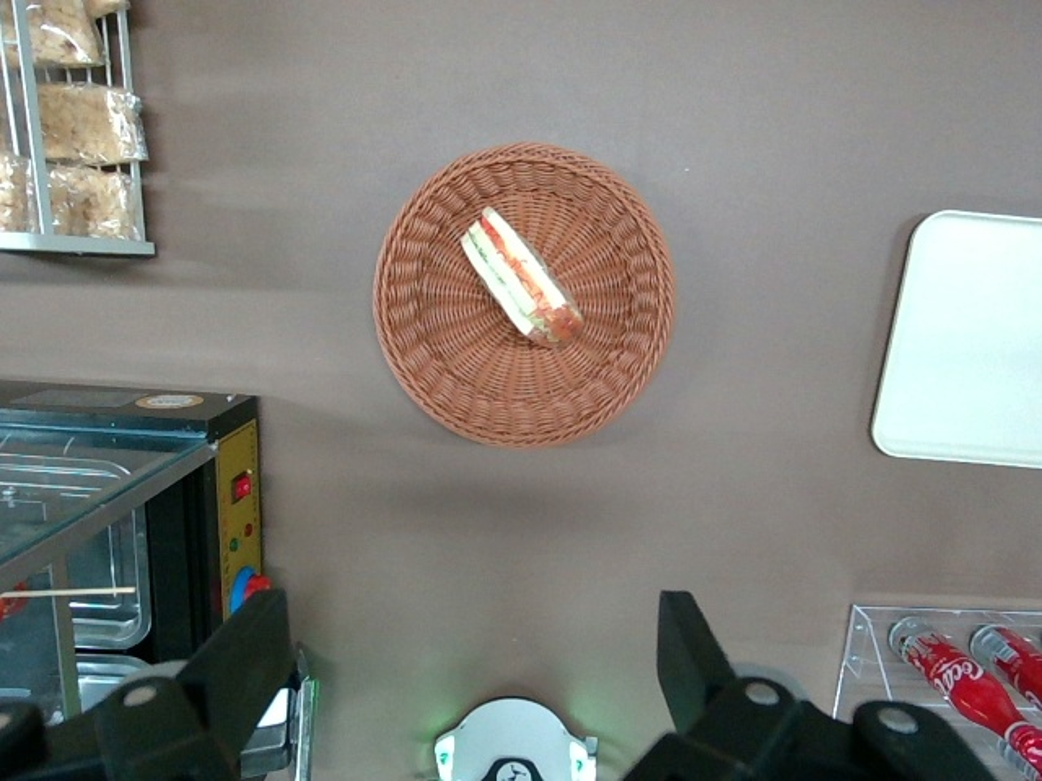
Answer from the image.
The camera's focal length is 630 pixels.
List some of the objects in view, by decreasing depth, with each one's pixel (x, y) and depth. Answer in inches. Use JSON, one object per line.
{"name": "clear plastic bin", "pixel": [870, 671], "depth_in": 30.1}
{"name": "red soda bottle", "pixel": [1005, 653], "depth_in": 28.0}
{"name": "white rectangular tray", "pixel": [961, 379], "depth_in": 27.0}
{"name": "brown wicker basket", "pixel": [443, 337], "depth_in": 26.1}
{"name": "red soda bottle", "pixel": [977, 695], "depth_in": 25.6}
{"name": "bagged bread", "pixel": [93, 202], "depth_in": 23.7}
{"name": "bagged bread", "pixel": [82, 122], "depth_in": 23.3}
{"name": "black yellow oven", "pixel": [131, 519], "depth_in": 22.7}
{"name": "bagged bread", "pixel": [62, 34], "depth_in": 22.4}
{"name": "wrapped sandwich", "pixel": [518, 279], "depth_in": 22.1}

